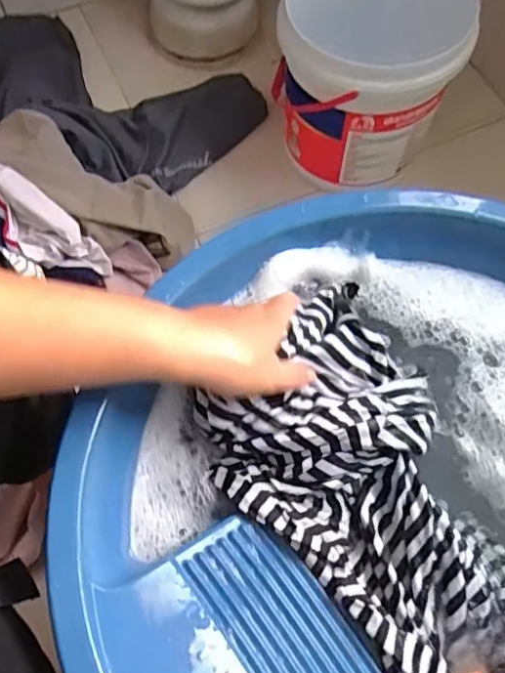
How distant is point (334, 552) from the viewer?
0.416 m

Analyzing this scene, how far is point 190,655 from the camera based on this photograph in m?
0.357

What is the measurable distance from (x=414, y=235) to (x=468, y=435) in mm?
166

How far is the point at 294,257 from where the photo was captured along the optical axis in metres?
0.498

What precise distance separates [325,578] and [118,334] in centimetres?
22.5

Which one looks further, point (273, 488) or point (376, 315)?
point (376, 315)

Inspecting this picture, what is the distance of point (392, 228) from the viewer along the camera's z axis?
502 millimetres

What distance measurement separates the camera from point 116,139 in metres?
1.025

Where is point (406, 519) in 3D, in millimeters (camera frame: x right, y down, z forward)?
(111, 133, 435)

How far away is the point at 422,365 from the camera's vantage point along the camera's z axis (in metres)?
0.491

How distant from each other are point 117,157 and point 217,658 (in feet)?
2.752

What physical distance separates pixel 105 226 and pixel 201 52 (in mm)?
498

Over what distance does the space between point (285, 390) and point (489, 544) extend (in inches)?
7.55

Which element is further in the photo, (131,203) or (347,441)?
(131,203)

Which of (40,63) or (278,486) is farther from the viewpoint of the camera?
(40,63)

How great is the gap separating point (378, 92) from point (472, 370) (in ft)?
1.576

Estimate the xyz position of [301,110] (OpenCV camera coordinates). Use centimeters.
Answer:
(6.8, -31.8, 87.7)

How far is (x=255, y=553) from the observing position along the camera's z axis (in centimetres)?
41.5

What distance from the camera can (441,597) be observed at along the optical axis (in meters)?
0.421

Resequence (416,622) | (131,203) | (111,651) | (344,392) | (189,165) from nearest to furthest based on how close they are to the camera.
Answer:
(111,651) < (416,622) < (344,392) < (131,203) < (189,165)

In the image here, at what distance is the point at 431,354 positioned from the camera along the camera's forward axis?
49.1 cm

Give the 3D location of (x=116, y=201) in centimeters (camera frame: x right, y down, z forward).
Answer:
(-20.7, -20.2, 91.6)

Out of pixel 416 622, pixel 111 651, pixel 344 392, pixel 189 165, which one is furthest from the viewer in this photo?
pixel 189 165
